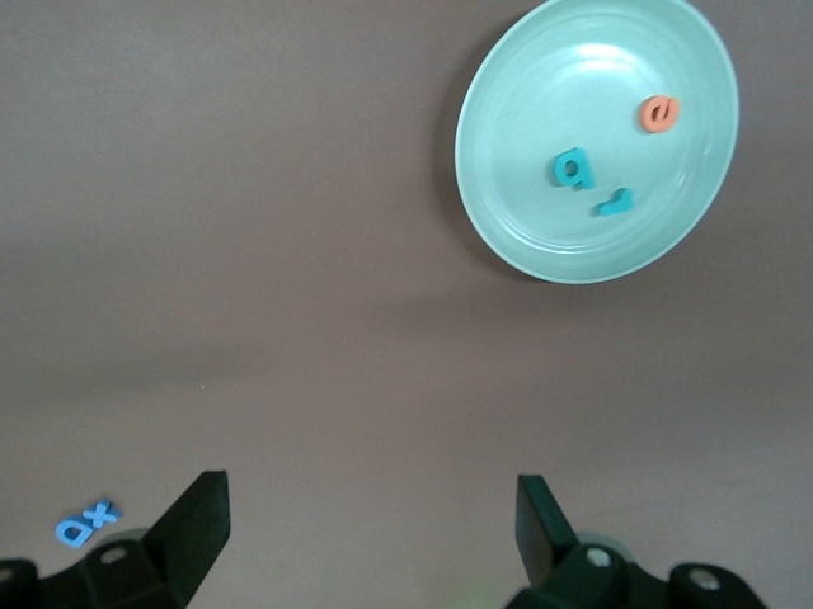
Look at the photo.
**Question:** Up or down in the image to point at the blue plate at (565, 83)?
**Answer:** up

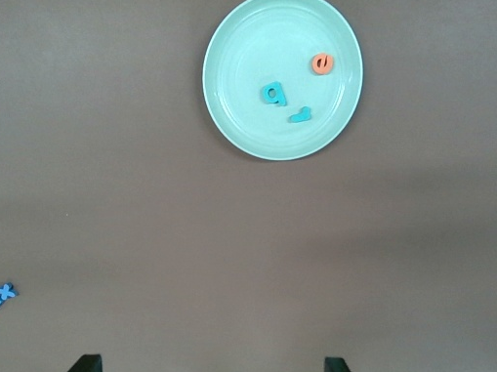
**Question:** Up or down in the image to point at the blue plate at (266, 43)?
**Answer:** up

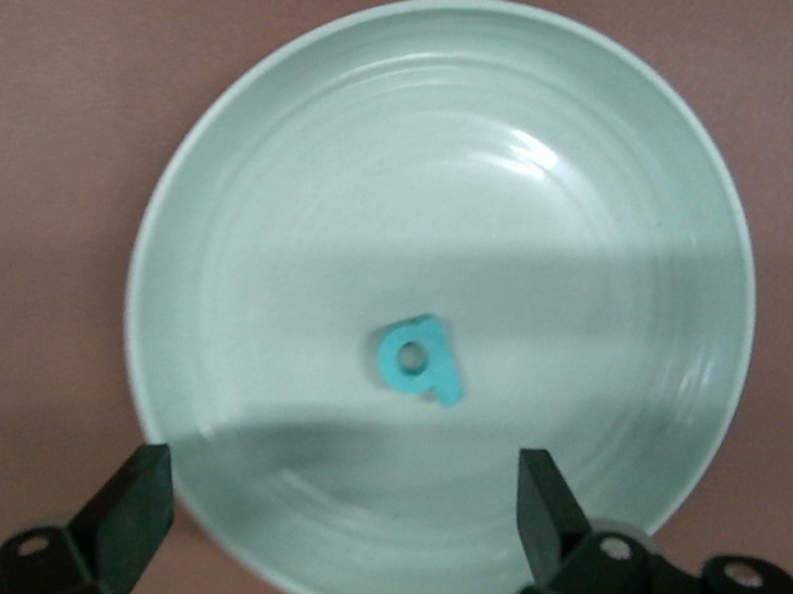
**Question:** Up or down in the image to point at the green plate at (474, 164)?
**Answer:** up

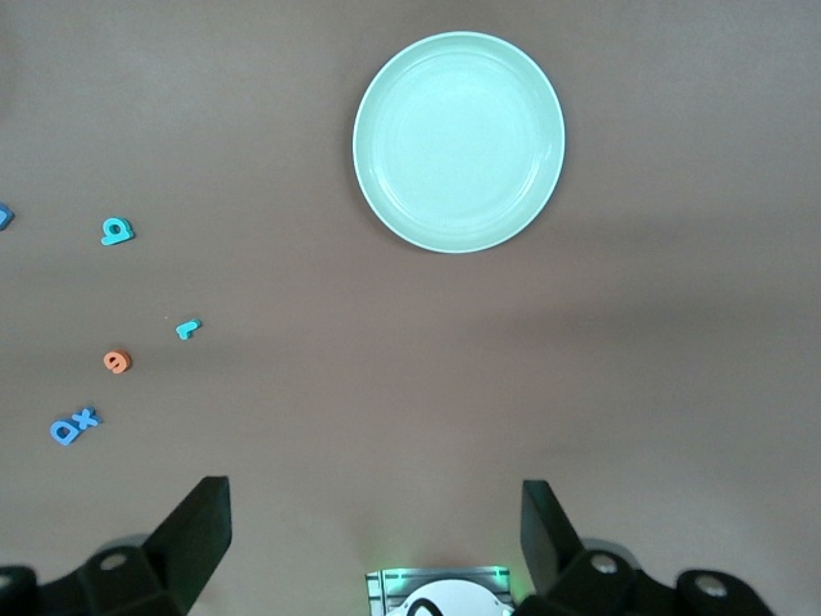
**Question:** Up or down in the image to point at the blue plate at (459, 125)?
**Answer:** up

